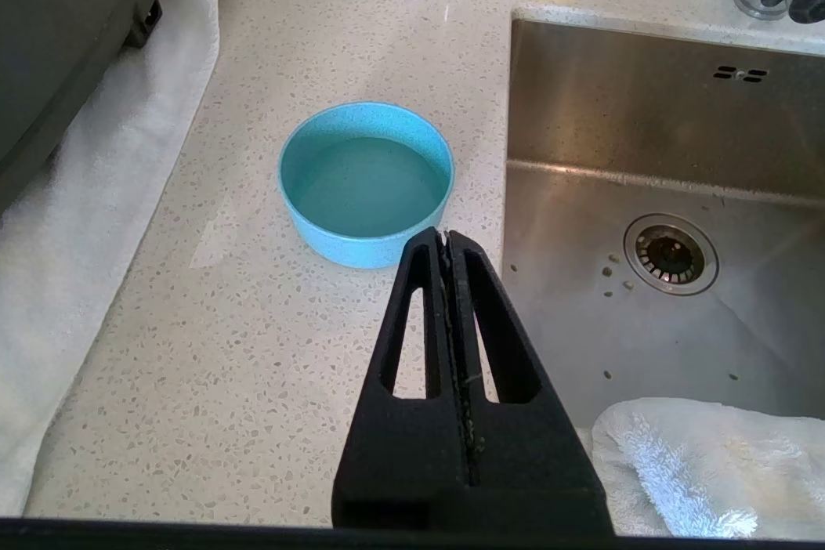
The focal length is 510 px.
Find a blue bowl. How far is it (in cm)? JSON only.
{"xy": [367, 172], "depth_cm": 36.9}
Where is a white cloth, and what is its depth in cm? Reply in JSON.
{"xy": [1, 300], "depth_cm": 32.3}
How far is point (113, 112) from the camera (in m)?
0.40
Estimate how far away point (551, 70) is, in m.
0.50
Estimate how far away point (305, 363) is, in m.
0.32
